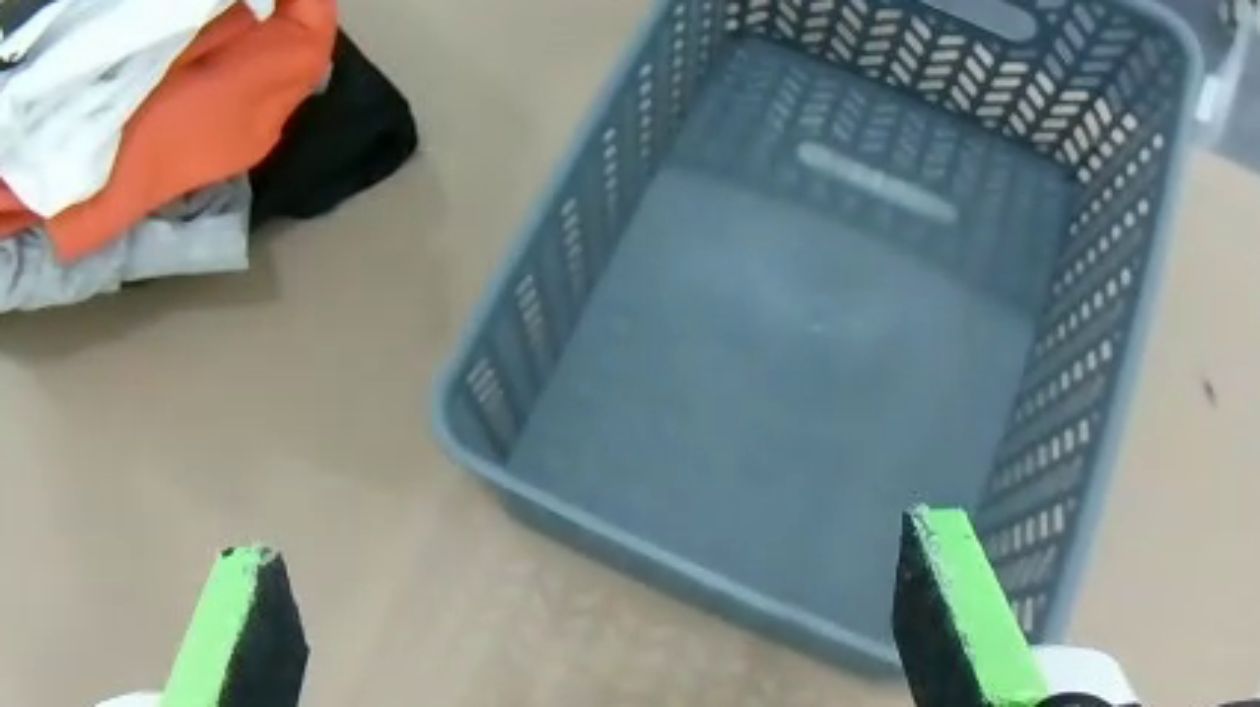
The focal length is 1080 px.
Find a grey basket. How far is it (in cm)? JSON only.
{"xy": [826, 282], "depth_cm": 50.2}
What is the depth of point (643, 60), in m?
0.416
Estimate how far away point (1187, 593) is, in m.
0.448
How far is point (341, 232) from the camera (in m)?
0.505
